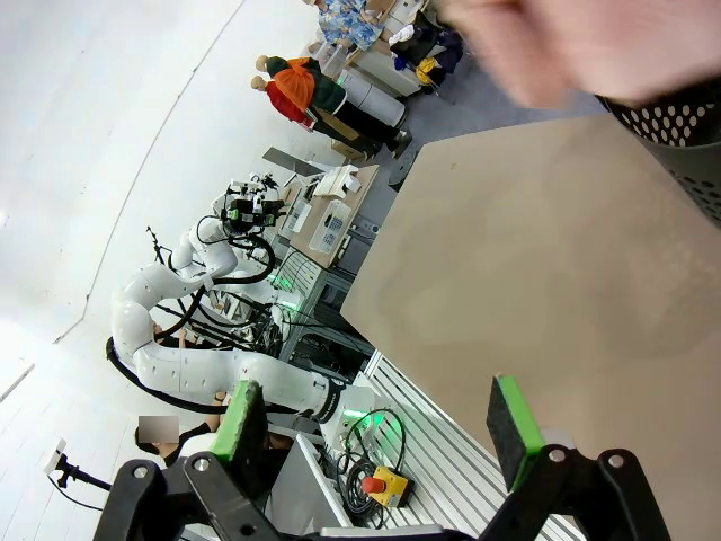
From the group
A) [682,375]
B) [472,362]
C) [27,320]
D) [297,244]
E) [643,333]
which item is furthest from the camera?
[27,320]

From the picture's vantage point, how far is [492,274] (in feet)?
2.325

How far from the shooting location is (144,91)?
342.0cm

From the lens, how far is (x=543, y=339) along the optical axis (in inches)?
21.58

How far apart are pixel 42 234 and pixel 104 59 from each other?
1962 mm

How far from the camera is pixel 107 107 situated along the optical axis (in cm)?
332.1

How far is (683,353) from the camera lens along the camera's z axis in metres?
0.349

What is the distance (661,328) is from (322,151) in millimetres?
4154

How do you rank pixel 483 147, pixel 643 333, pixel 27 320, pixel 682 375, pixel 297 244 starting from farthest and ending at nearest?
1. pixel 27 320
2. pixel 297 244
3. pixel 483 147
4. pixel 643 333
5. pixel 682 375

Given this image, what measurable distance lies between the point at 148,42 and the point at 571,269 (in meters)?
4.408

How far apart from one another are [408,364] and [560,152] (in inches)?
20.12

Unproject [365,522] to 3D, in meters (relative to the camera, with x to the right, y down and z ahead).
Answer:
(0.008, 0.613, 0.895)

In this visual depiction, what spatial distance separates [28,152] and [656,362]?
16.165 ft

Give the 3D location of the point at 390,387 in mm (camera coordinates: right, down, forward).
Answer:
(77, 300, 1088)

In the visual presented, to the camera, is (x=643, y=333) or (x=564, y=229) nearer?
(x=643, y=333)

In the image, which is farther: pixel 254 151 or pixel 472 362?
pixel 254 151

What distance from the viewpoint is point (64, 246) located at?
11.543ft

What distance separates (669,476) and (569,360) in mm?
219

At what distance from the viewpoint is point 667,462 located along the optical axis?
311 millimetres

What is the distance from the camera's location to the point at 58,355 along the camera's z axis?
2935 millimetres

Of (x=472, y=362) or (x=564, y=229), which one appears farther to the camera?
(x=472, y=362)

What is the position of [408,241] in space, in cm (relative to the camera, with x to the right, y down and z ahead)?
(11.9, -9.3, 104.7)

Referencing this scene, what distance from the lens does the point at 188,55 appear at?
346.6 cm
